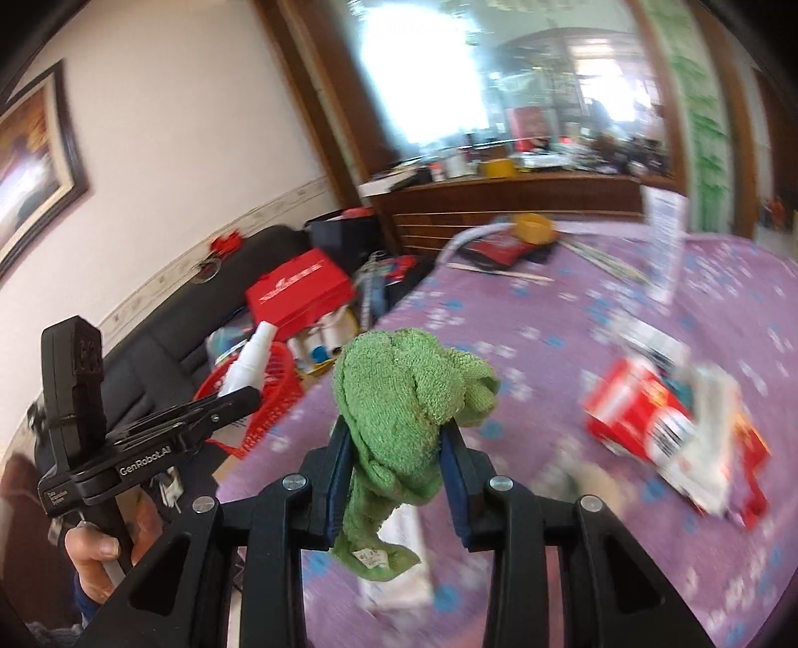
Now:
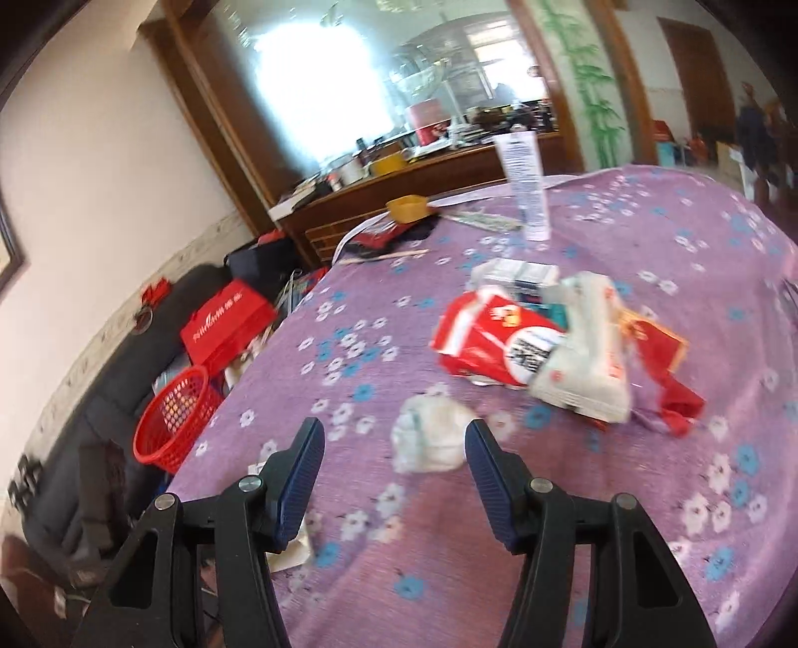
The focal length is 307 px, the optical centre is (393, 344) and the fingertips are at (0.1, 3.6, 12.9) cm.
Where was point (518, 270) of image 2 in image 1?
[655, 340]
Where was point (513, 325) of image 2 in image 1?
[656, 404]
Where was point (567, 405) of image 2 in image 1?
[683, 490]
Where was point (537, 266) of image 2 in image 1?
[670, 340]
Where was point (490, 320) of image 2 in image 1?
[640, 395]
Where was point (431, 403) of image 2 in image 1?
[580, 464]
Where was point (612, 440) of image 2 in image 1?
[703, 525]
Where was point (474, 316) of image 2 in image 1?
[628, 388]
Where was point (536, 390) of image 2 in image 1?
[666, 472]
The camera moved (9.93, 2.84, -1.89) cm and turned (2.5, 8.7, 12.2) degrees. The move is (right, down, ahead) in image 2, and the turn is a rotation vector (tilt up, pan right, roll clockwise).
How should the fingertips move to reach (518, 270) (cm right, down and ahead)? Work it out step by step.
Same point in image 1: (655, 340)
Lens distortion: too large to triangulate
Estimated depth ≈ 29.5 cm
Right of the camera ≈ 13.0 cm
Down from the camera ≈ -7.7 cm
From the fingertips = (right, down, depth) − fingertips = (13.0, -7.7, 29.5) − (0.1, 3.6, 12.9) = (12.9, -11.3, 16.6) cm
Would closing now pinch that exact spot? no
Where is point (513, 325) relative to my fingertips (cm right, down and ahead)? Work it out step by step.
Same point in image 1: (656, 404)
Lens distortion: too large to triangulate
Estimated depth ≈ 22.2 cm
Right of the camera ≈ 9.2 cm
Down from the camera ≈ -1.5 cm
From the fingertips = (right, down, depth) − fingertips = (9.2, -1.5, 22.2) − (0.1, 3.6, 12.9) = (9.1, -5.1, 9.3) cm
Would closing now pinch that exact spot? no
